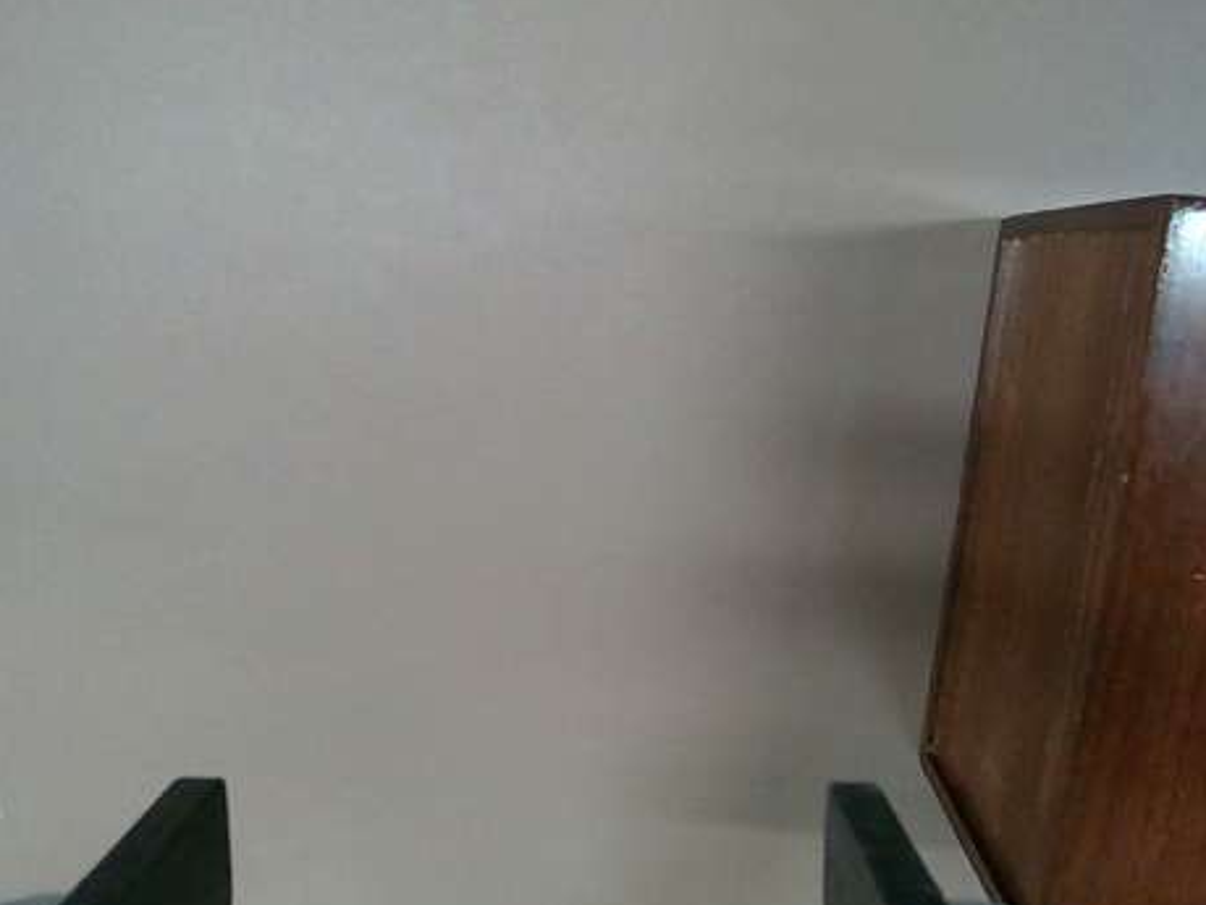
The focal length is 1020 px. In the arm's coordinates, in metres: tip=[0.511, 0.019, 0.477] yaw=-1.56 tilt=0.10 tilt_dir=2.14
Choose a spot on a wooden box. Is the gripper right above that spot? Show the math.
Wooden box: pixel (1173, 596)
Where the gripper would land: (637, 443)
Error right in the picture ≈ 0.230 m
Error up in the picture ≈ -0.036 m
Picture right, in the arm's axes = (cos(yaw), sin(yaw)) = (cos(-1.56), sin(-1.56)) = (0.011, -1.000)
Picture up, in the arm's axes = (-sin(yaw), cos(yaw)) = (1.000, 0.011)
Move = error right * picture right + error up * picture up = 0.230 * (0.011, -1.000) + (-0.036) * (1.000, 0.011) = (-0.033, -0.230) m
Target = tip + move = (0.511, 0.019) + (-0.033, -0.230) = (0.478, -0.211) m
Length of the move = sqrt((-0.033)^2 + (-0.230)^2) = 0.232 m
Lined up (within 0.02 m)? 0.232 >= 0.02, so no
